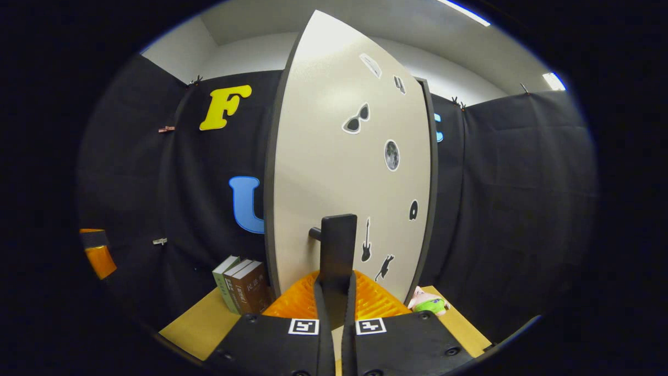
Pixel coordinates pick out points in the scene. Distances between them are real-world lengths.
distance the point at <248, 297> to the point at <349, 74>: 0.700 meters.
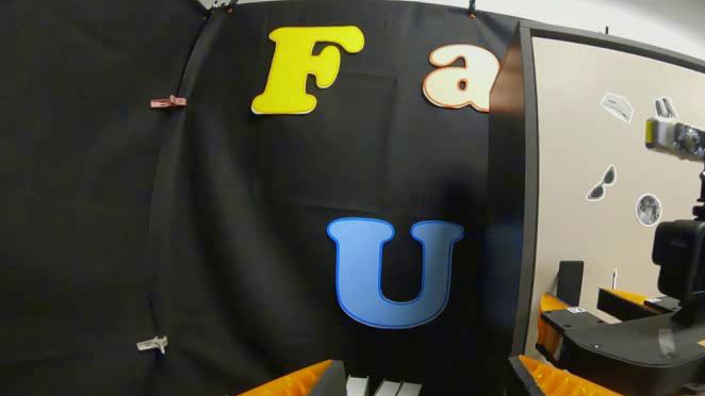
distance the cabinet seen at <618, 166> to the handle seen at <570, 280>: 0.194 meters.
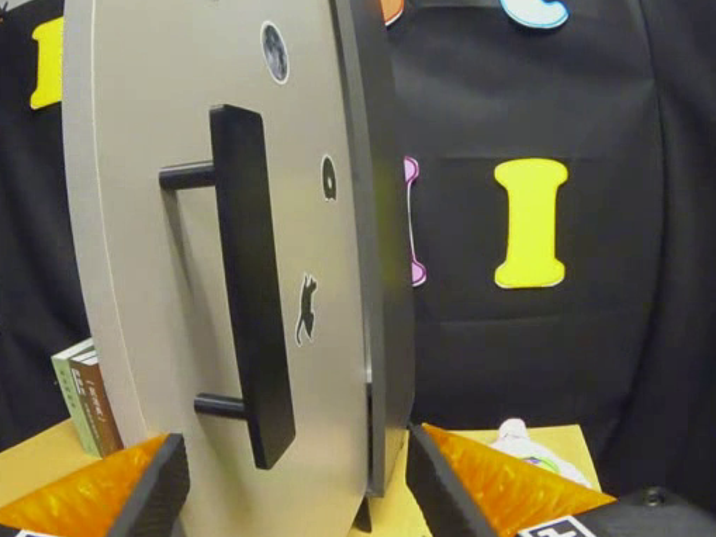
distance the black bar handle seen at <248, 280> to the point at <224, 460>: 0.107 meters.
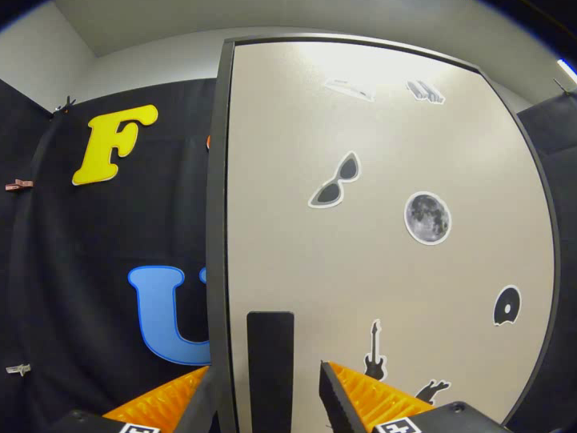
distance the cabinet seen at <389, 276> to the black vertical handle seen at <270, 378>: 0.123 meters.
